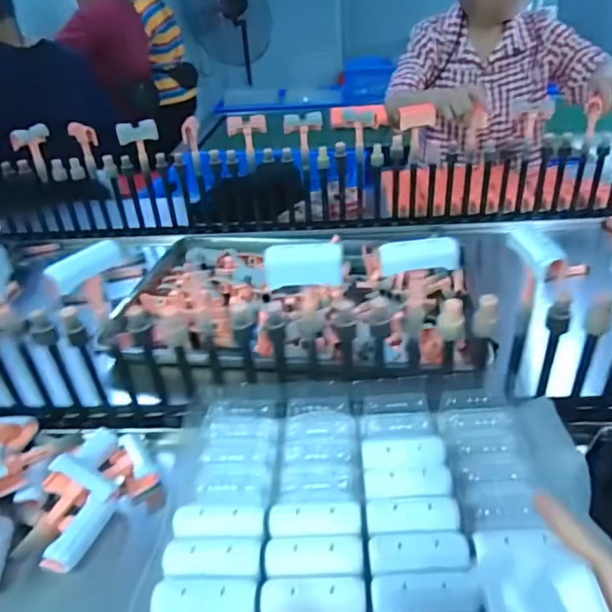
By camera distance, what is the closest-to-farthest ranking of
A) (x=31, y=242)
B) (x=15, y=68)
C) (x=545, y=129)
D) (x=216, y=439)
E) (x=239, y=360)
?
(x=216, y=439), (x=239, y=360), (x=545, y=129), (x=31, y=242), (x=15, y=68)

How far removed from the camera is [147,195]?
1.180 m

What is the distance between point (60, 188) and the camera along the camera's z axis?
1186 millimetres

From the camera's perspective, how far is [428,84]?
4.260 ft

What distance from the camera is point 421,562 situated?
390mm

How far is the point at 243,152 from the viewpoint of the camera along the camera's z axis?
43.52 inches

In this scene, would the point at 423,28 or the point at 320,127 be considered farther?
the point at 423,28

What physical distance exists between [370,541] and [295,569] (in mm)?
62

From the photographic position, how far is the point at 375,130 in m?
1.062

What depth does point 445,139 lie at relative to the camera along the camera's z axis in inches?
41.62

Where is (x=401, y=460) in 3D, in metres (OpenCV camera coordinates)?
(0.086, 0.139, 0.463)

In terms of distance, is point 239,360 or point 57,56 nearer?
point 239,360

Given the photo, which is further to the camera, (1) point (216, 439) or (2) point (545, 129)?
(2) point (545, 129)

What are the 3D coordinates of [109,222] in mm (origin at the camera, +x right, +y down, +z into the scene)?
(-462, -197, 1218)

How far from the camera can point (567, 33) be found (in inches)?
49.41

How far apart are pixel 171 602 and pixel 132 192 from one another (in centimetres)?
97.4

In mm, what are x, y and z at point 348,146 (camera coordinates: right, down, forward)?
(90, -340, 1085)

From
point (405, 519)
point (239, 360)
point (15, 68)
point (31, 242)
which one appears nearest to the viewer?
point (405, 519)

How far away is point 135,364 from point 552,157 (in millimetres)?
939

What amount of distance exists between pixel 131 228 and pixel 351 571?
3.341 ft

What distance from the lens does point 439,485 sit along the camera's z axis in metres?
0.443

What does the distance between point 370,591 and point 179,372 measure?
0.333m

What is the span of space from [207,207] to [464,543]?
3.116ft
